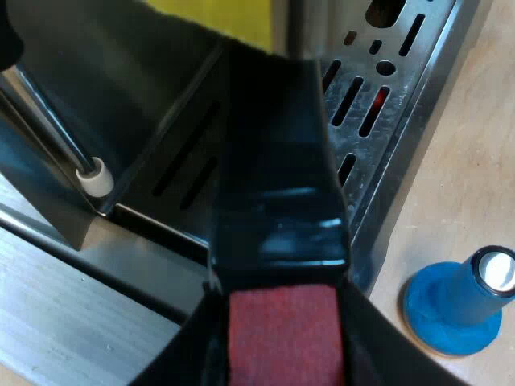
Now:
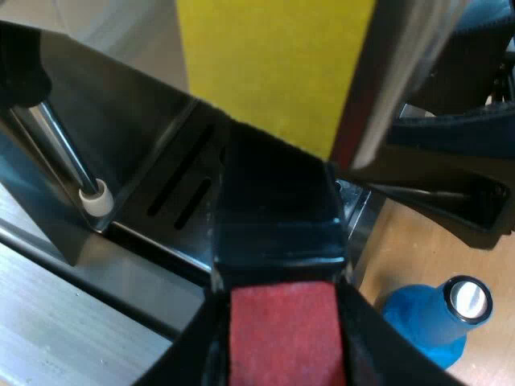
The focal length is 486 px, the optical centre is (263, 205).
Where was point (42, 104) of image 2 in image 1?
[18, 71]
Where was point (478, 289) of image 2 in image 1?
[511, 260]
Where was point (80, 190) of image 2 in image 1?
[77, 170]
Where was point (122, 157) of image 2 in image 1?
[123, 135]
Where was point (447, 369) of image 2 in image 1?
[481, 351]
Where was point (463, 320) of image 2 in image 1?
[495, 294]
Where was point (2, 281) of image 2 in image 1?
[8, 268]
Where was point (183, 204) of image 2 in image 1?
[189, 184]
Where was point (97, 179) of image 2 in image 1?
[93, 157]
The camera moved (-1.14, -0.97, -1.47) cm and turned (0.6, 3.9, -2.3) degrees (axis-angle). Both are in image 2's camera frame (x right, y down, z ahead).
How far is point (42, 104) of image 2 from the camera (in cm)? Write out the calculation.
In image 1: (18, 71)
Lens distortion: small
With the camera's turn undone = (18, 71) rotated by (-0.6, -3.9, 2.3) degrees = (-18, 61)
Shift in x = -18 − 42 = -60 px
Pixels from centre = -18 − 263 = -281 px
Depth = (focal length × move right − pixels from centre × move ahead) / shift = (486 × (-1.14) − (-281) × (-1.47)) / (-60) = (-554.04 − 413.07) / (-60) = -967.11 / (-60) = 16.1 cm
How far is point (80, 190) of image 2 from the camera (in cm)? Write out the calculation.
In image 1: (77, 170)
Lens distortion: small
With the camera's turn undone = (77, 170) rotated by (-0.6, -3.9, 2.3) degrees = (40, 166)
Shift in x = 40 − 80 = -40 px
Pixels from centre = 40 − 263 = -223 px
Depth = (focal length × move right − pixels from centre × move ahead) / shift = (486 × (-1.14) − (-223) × (-1.47)) / (-40) = (-554.04 − 327.81) / (-40) = -881.85 / (-40) = 22.0 cm
